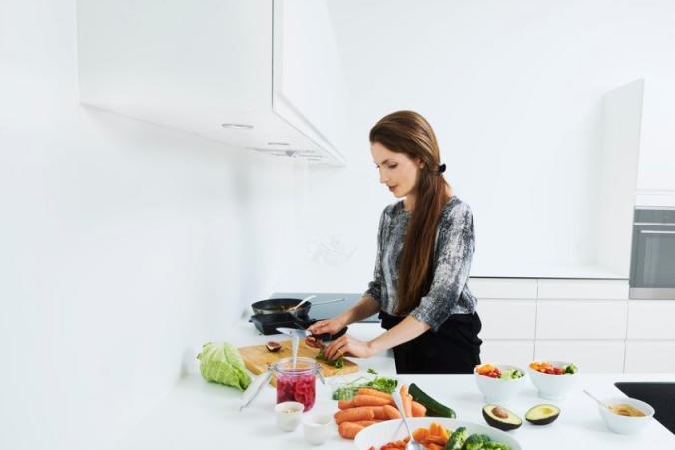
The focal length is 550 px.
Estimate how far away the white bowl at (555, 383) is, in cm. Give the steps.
Endpoints: (528, 372), (577, 372)
Real span ≈ 12.2 cm
Span in pixels = 577 − 528 = 49 px
Depth = focal length × real span / span in pixels = 550 × 12.2 / 49 = 136.9 cm
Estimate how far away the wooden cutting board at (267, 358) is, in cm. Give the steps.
Endpoints: (242, 359), (356, 363)
Real span ≈ 34.2 cm
Span in pixels = √((356 − 242)² + (363 − 359)²) = 114 px
Depth = focal length × real span / span in pixels = 550 × 34.2 / 114 = 165.0 cm
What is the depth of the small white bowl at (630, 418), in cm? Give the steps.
Endpoints: (599, 412), (655, 412)
Real span ≈ 12.1 cm
Span in pixels = 655 − 599 = 56 px
Depth = focal length × real span / span in pixels = 550 × 12.1 / 56 = 118.8 cm
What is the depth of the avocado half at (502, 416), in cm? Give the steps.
Endpoints: (482, 411), (522, 424)
Real span ≈ 9.1 cm
Span in pixels = √((522 − 482)² + (424 − 411)²) = 42 px
Depth = focal length × real span / span in pixels = 550 × 9.1 / 42 = 119.2 cm
